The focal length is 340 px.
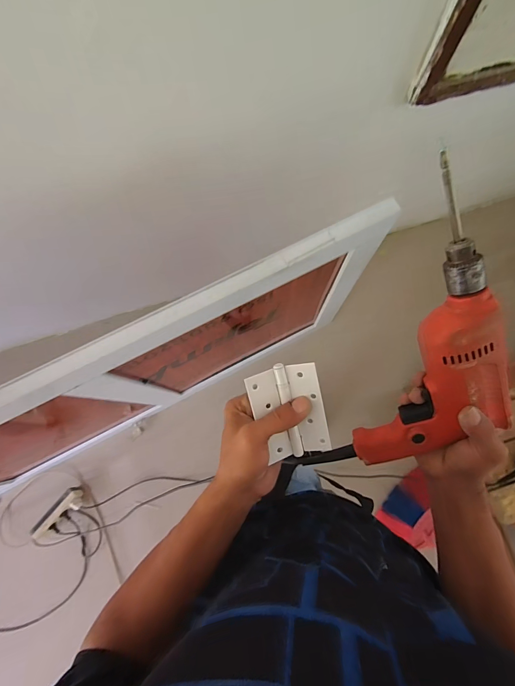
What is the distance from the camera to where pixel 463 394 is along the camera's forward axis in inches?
12.86

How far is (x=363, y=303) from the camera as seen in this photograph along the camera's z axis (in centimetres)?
153.7

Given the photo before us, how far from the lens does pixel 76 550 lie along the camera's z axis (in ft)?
4.05

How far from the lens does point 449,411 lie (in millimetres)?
344

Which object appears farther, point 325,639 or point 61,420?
point 61,420

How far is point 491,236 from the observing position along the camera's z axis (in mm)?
1809

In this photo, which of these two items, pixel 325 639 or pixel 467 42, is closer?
pixel 325 639

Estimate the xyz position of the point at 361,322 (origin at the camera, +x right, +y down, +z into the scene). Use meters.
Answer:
(0.496, -0.094, 1.580)

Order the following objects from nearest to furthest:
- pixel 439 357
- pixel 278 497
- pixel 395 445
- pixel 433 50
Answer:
1. pixel 439 357
2. pixel 395 445
3. pixel 278 497
4. pixel 433 50

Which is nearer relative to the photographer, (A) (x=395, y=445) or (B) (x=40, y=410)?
(A) (x=395, y=445)

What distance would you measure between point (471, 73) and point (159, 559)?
1.10 m

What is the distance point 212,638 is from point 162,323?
49.6 cm

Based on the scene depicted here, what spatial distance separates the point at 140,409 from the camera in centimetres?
134.3

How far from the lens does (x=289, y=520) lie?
15.66 inches

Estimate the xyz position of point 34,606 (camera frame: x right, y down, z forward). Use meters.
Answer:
(-0.746, 0.889, 1.173)

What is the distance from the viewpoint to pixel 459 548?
14.46 inches

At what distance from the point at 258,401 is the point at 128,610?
0.24 meters

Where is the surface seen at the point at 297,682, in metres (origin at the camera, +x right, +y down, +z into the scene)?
(0.023, 0.193, 0.190)

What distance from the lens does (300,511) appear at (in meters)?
0.42

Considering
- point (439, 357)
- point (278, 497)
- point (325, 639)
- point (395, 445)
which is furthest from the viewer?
point (278, 497)

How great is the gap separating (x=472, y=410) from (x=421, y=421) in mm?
58

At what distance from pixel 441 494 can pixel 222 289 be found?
1.509ft

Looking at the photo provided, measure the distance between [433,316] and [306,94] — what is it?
0.79 m
